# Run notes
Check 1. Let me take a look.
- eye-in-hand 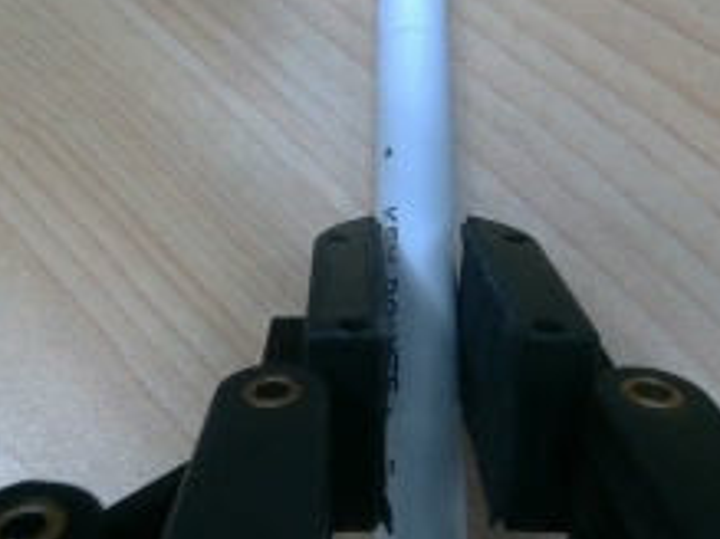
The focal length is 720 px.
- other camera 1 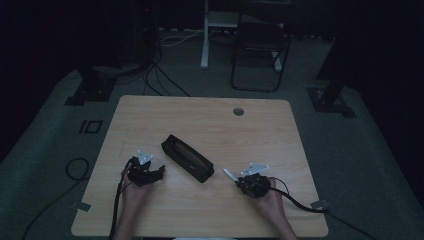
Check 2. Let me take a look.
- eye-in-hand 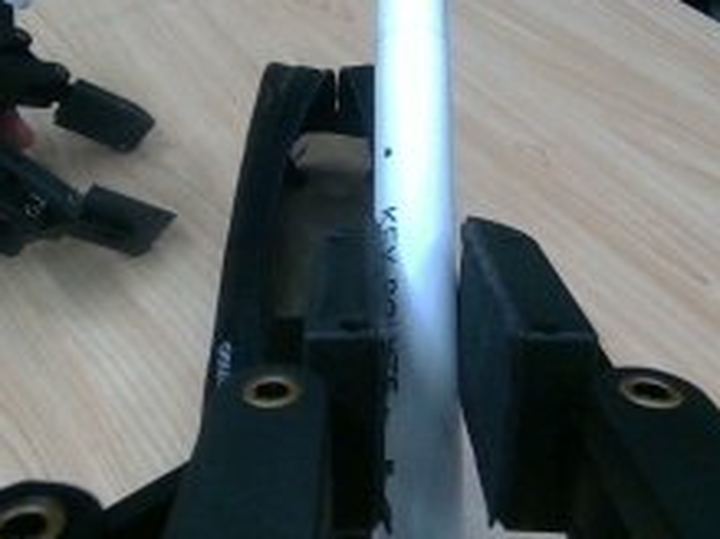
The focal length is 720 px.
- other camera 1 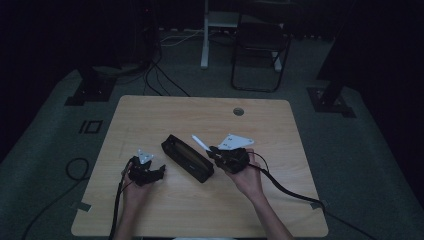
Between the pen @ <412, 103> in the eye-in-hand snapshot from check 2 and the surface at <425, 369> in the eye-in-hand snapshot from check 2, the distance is 1.7 in.
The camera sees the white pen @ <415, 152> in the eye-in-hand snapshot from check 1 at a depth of 3.9 in.
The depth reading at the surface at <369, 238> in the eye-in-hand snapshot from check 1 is 3.6 in.
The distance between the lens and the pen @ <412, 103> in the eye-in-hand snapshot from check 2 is 4.4 in.
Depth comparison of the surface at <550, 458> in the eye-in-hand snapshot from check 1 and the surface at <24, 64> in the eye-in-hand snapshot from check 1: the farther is the surface at <24, 64> in the eye-in-hand snapshot from check 1.
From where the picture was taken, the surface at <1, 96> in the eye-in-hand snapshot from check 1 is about 5.0 in away.
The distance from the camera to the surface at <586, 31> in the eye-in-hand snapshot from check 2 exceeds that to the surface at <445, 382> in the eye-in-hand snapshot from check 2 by 13.4 in.
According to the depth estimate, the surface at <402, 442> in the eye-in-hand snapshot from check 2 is 3.7 in from the camera.
